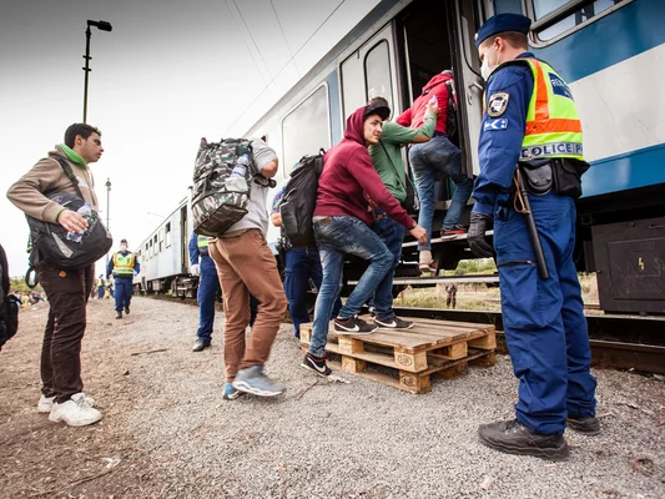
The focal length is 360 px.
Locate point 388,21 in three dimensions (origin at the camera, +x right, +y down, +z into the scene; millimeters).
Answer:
(662, -2710, 4334)

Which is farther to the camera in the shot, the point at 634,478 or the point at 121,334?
the point at 121,334

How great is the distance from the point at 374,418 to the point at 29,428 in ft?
7.06

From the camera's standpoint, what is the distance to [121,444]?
6.27ft

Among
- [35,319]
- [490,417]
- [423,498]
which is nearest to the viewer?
[423,498]

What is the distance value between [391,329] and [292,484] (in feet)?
5.46

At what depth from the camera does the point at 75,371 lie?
7.48ft

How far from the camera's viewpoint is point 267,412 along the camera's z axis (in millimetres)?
2254

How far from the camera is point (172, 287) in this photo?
1458 cm

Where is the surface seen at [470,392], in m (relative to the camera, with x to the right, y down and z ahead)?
(0.91, 0.95, 2.44)

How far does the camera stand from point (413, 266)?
4.53 m

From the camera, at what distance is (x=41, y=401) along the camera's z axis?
247cm

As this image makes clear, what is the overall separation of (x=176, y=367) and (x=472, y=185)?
3.46m

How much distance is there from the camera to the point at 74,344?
2258mm

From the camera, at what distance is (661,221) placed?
245cm

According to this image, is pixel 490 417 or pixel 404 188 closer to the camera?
pixel 490 417

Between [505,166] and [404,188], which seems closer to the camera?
[505,166]

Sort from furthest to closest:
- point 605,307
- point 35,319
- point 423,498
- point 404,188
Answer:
point 35,319 > point 404,188 > point 605,307 > point 423,498

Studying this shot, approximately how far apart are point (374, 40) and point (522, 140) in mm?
3535

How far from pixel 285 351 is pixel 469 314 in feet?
7.51

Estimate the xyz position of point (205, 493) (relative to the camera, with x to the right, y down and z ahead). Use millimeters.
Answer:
(-520, 993, 1450)

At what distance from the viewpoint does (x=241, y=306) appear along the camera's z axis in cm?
260

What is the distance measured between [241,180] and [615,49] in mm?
2705
